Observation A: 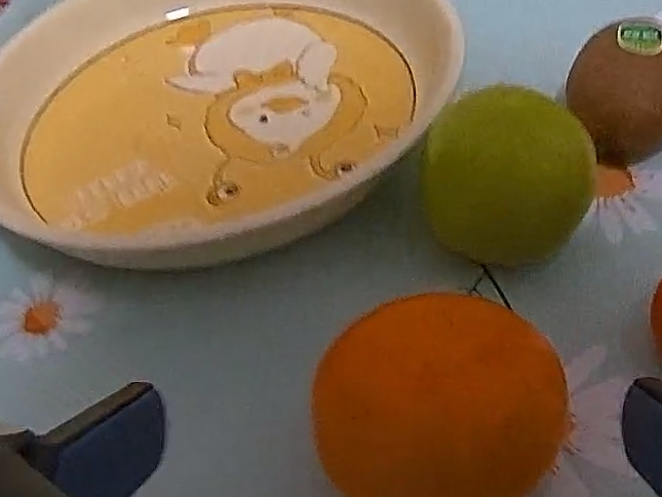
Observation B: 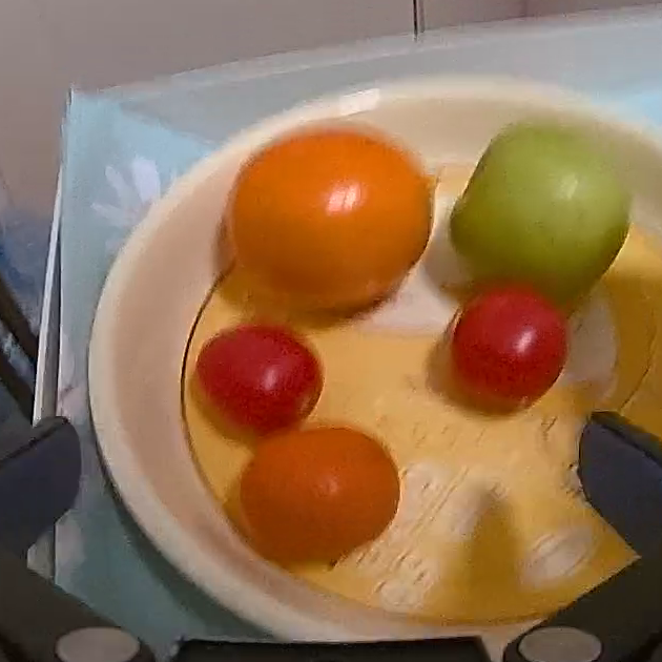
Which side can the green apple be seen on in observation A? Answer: Right
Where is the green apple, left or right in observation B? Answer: Right
